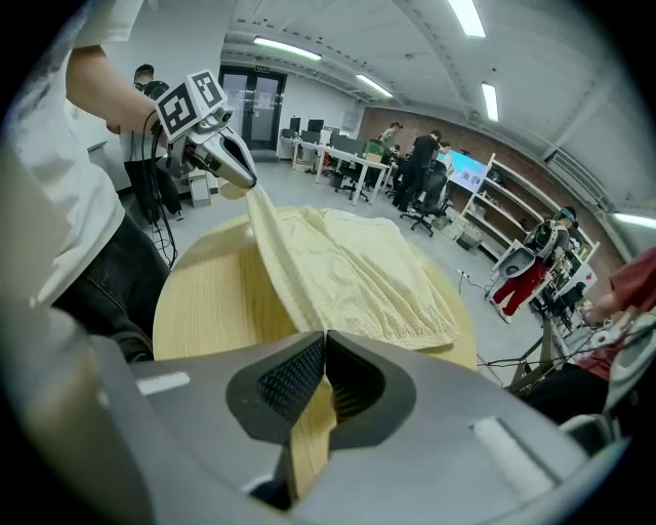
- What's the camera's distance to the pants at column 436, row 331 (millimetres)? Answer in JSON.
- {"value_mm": 224}
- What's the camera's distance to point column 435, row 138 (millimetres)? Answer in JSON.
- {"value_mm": 2144}
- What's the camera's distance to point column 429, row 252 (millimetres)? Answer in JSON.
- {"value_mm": 2080}
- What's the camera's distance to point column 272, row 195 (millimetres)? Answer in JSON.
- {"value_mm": 2398}
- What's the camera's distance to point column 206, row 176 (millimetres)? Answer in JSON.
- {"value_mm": 1504}
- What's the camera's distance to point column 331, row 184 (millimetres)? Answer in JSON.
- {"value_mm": 3412}
